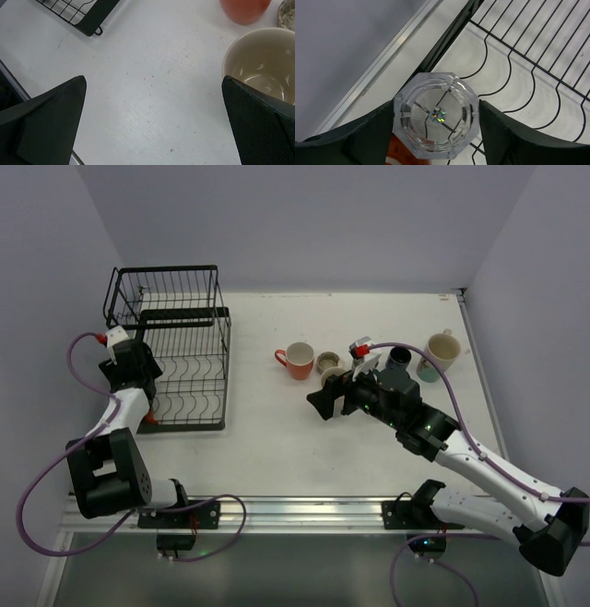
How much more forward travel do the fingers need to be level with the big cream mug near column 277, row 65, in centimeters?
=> 8.1 centimetres
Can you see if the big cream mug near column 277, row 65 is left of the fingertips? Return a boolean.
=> false
